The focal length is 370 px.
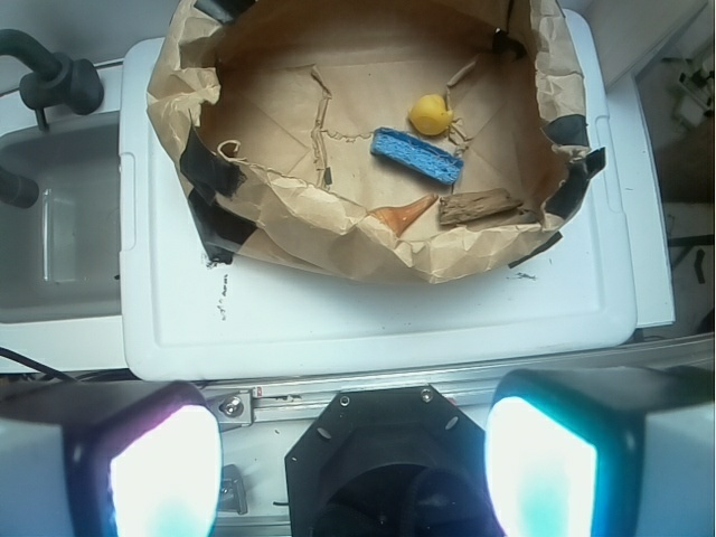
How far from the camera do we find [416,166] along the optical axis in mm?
262

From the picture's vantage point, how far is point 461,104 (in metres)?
0.28

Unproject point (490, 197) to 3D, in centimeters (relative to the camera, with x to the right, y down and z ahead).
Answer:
(11.0, -5.6, 26.7)

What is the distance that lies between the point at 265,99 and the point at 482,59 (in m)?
0.17

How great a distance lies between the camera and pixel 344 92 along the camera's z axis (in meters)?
0.28

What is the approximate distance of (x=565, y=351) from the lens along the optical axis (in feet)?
0.90

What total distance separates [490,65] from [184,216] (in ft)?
0.87

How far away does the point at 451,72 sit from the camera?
279 millimetres

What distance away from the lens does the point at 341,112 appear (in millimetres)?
277

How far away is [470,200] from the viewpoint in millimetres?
267

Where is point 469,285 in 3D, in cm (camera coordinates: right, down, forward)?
(9.7, 0.9, 27.5)

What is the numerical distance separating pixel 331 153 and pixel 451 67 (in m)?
0.12

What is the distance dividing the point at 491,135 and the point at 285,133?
6.11 inches

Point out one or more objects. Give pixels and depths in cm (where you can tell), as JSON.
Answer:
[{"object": "yellow duck", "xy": [430, 114]}, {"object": "blue sponge", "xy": [415, 154]}, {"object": "grey sink", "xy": [56, 223]}, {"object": "white lid", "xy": [368, 313]}, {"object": "crumpled brown paper basin", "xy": [335, 239]}, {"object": "orange-brown spiral seashell", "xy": [406, 212], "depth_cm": 26.8}]

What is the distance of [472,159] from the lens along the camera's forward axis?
0.27 metres
